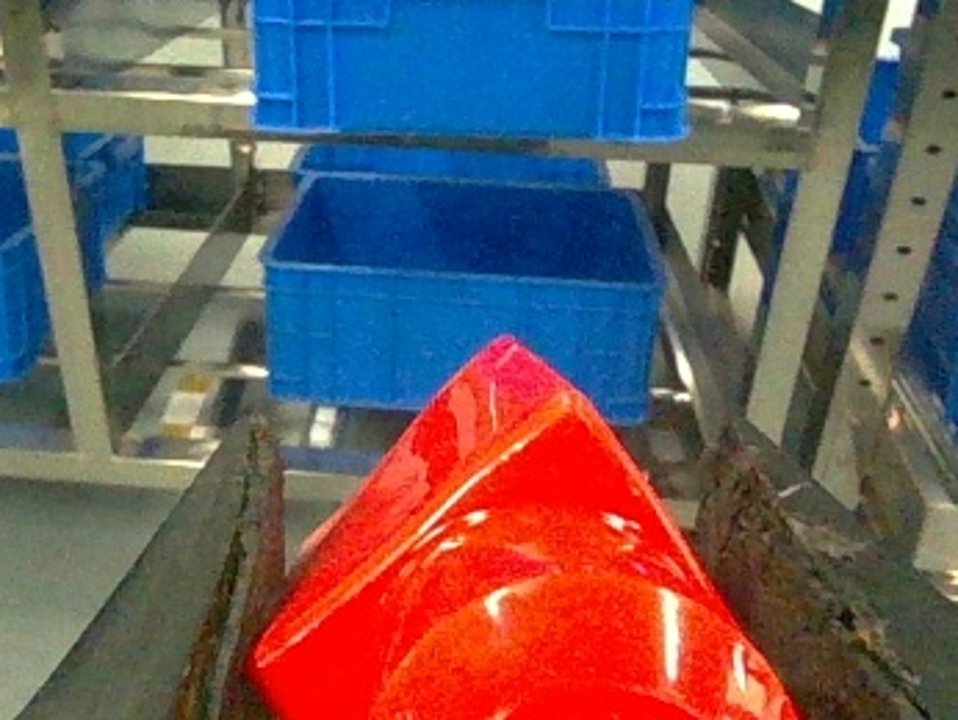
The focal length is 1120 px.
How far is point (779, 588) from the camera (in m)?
0.076
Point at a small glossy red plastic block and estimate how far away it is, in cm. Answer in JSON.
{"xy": [505, 660], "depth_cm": 6.8}
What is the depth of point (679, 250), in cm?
157.8
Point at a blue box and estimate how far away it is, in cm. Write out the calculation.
Position in the image: (400, 278)
Endpoints: (268, 287), (657, 309)
Apparent size = sqrt((657 - 268)**2 + (309 - 287)**2) = 390 px
Actual size ~ 40.5 cm
Depth = focal length * actual size / apparent size = 1120 * 40.5 / 390 = 116.3 cm
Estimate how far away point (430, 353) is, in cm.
119.4
